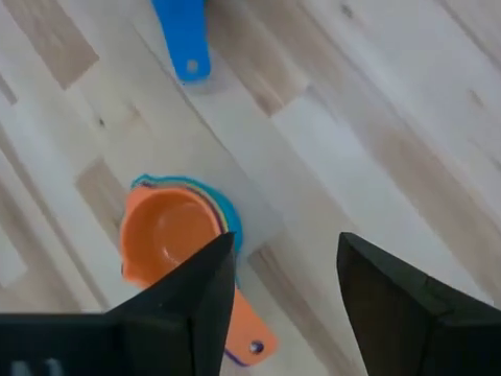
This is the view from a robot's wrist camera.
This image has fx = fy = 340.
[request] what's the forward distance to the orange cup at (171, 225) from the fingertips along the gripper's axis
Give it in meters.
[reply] 0.147
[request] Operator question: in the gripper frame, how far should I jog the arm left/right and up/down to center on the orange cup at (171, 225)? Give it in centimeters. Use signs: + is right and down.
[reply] (-7.7, 6.6)
